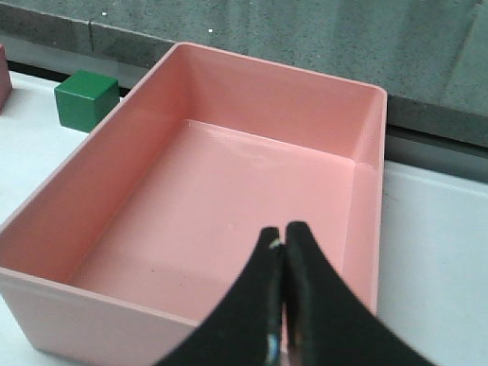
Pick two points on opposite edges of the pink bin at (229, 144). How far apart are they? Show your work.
Real span ≈ 24.8 cm
Opposite edges: (27, 200), (379, 217)
Span in pixels = √((379 - 27)² + (217 - 200)²) = 352 px
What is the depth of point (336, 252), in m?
0.436
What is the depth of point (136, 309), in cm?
26.1
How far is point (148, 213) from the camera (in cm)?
43.8
